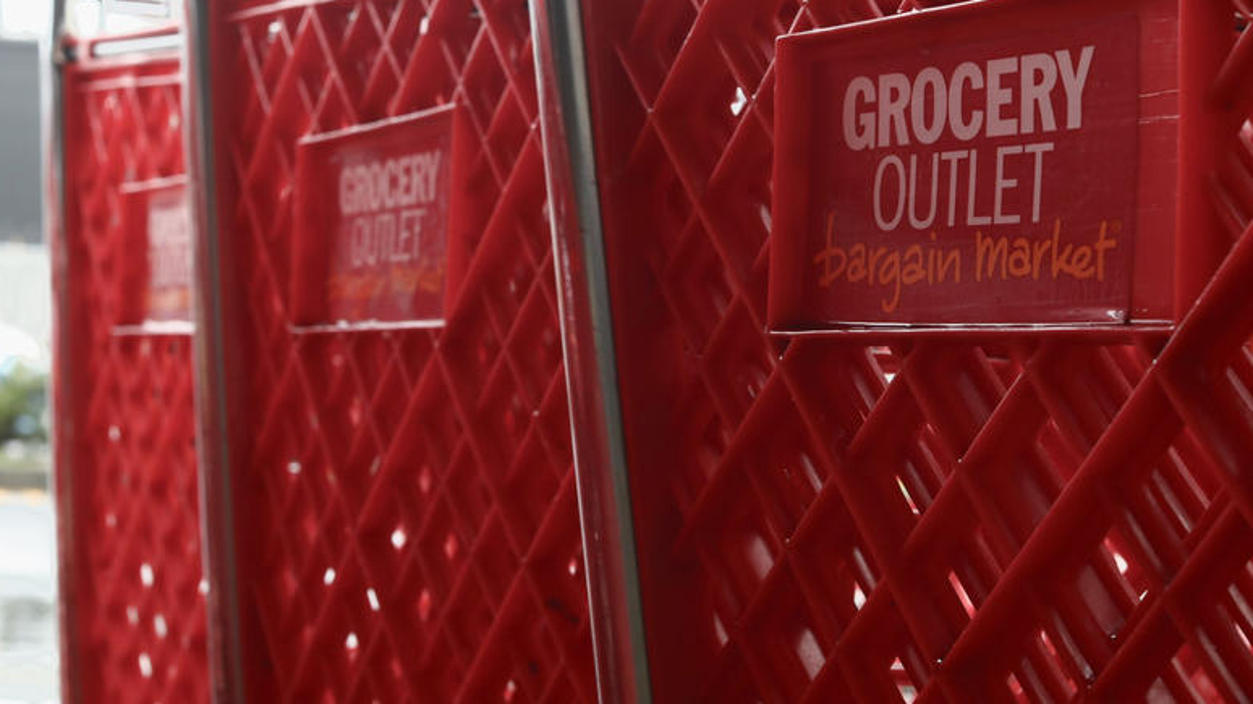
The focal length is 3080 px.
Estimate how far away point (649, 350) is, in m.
1.625
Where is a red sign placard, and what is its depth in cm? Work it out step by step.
Position in the image: (983, 162)
Endpoints: (773, 230), (1197, 101)
Size in pixels = √((1197 - 773)² + (230 - 101)²) = 443 px
Real size ≈ 20.4 cm
Depth = focal length × real size / size in pixels = 3080 × 20.4 / 443 = 141.8 cm
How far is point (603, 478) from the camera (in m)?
1.622
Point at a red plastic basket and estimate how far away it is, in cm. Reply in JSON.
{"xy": [418, 376], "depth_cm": 187.0}
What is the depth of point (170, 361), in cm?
230.6
